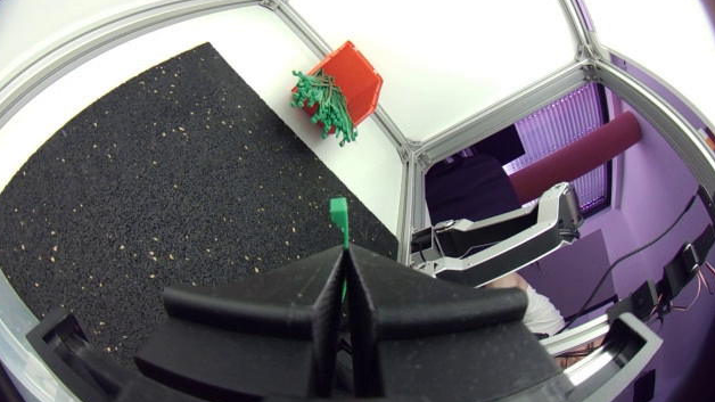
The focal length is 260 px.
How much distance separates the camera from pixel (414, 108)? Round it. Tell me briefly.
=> Looks like 78 centimeters.
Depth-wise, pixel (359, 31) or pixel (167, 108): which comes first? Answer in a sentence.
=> Pixel (167, 108) is closest.
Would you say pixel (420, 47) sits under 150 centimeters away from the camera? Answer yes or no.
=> yes
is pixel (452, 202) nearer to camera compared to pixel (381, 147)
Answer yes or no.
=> no
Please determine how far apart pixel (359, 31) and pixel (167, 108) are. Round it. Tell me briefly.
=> Best guess: 59 centimeters.
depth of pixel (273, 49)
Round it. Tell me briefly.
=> Estimated at 51 centimeters.
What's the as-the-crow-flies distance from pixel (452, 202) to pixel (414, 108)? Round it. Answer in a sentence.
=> I'd say 46 centimeters.
